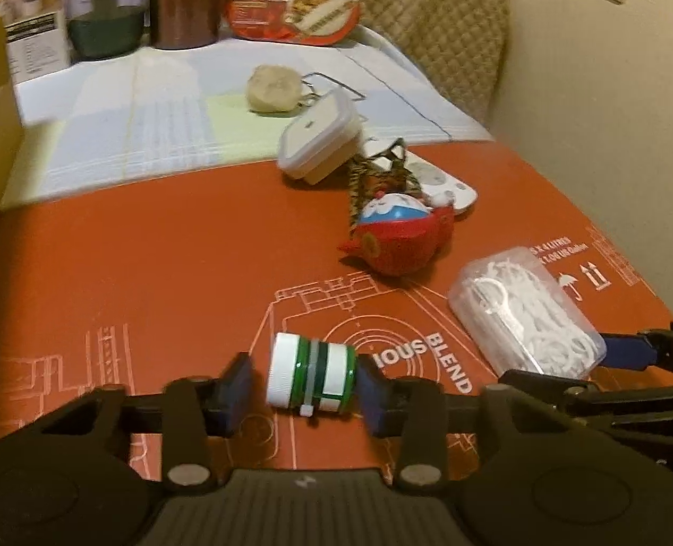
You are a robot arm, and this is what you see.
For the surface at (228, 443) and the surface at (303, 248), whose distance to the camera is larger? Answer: the surface at (303, 248)
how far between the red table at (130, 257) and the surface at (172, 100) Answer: 224 mm
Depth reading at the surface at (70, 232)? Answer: 214 mm
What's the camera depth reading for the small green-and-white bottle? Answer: 147 mm
